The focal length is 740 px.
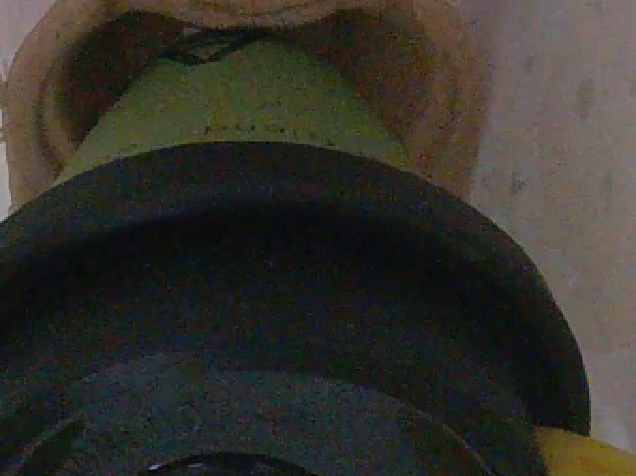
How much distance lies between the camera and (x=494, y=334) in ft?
0.279

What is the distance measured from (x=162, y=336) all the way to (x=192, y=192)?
15 mm

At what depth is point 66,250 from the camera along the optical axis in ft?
0.236

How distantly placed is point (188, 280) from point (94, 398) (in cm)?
1.4

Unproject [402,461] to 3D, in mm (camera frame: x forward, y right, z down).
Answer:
(73, 8, 21)

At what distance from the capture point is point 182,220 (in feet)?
0.237

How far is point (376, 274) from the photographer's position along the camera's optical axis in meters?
0.076

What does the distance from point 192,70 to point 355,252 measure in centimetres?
6.2

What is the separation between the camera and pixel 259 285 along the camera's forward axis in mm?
70

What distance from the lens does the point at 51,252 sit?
0.072 m

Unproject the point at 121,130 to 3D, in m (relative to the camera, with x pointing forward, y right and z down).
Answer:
(0.102, -0.028, -0.015)

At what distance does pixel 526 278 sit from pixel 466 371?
17mm

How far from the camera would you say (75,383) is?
64 mm

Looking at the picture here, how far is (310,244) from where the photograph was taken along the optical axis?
75 millimetres

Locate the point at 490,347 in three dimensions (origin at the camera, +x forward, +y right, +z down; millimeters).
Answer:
(81, 18, 12)

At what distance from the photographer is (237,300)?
0.068 meters

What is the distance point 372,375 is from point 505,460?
0.67 inches
